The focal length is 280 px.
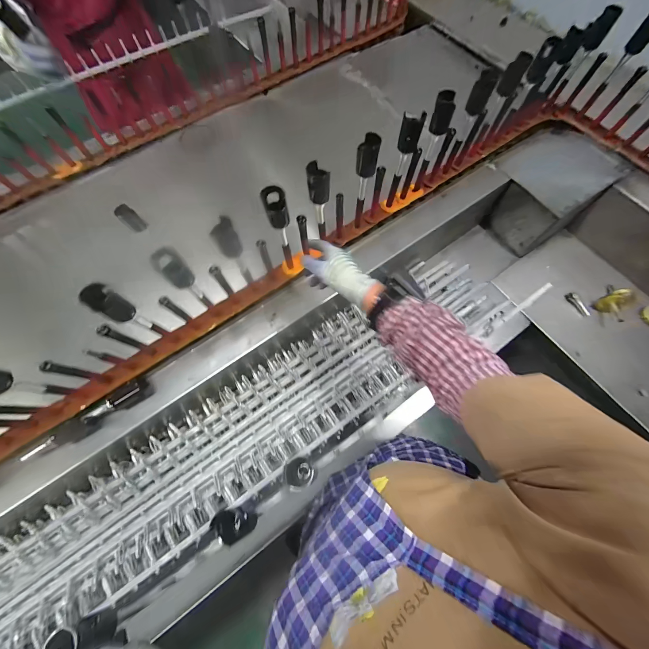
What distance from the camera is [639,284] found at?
0.854 metres

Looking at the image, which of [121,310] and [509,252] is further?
[509,252]

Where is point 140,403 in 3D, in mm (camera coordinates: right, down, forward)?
(-396, 171, 597)

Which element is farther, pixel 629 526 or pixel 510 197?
pixel 510 197

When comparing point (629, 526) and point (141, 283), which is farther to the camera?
point (141, 283)

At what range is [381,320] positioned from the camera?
42.5cm

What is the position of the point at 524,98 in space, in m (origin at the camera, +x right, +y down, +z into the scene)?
(0.492, -0.558, 0.684)

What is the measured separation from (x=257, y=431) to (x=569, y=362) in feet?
2.915

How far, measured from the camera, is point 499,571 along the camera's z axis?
0.189 meters

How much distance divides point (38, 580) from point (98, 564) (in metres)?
0.104

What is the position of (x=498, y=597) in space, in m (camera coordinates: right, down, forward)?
(0.111, 0.175, 0.178)

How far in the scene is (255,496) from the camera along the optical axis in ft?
2.010

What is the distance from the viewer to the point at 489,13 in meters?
1.024

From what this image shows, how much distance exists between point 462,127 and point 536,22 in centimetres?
89.7

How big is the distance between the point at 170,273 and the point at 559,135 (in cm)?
110.5

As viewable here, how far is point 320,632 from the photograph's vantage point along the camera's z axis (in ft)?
0.748

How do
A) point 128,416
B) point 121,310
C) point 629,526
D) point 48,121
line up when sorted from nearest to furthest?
1. point 629,526
2. point 121,310
3. point 128,416
4. point 48,121

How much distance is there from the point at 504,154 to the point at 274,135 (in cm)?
72.2

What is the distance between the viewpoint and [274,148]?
3.167 feet

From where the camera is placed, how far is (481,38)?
3.375 ft

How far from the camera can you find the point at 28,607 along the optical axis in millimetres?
529

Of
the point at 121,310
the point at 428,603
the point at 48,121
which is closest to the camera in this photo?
the point at 428,603

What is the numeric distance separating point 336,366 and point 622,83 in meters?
1.022
